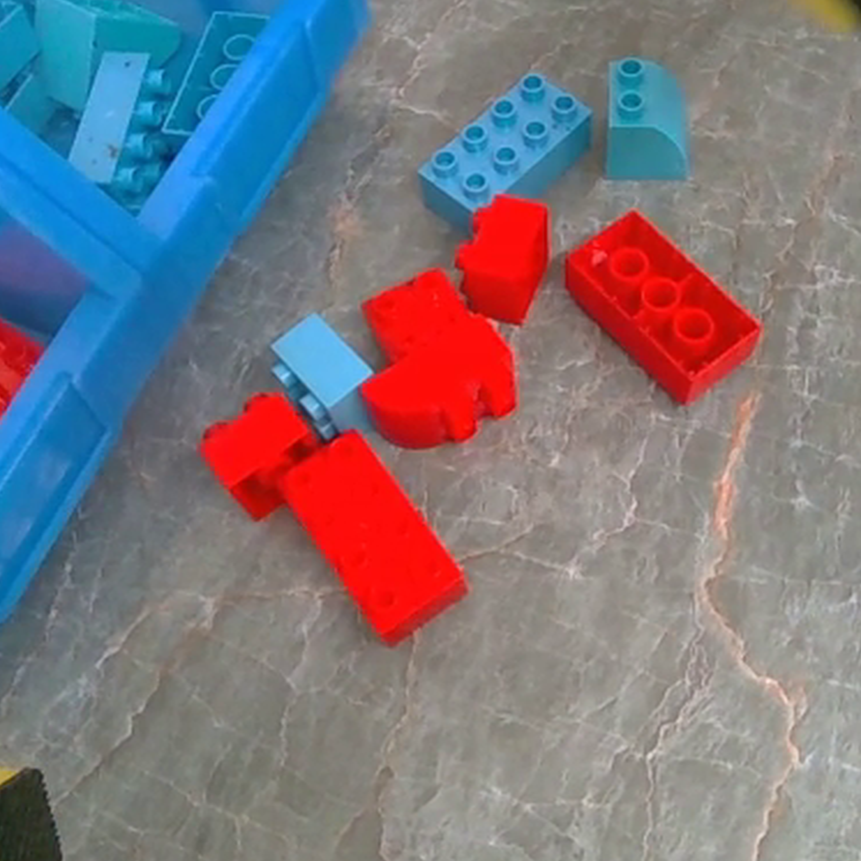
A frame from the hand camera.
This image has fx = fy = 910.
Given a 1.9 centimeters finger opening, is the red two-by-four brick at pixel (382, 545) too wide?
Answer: yes
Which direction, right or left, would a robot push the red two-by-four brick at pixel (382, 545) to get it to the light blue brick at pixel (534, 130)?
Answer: right
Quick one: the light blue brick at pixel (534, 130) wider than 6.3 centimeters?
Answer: no
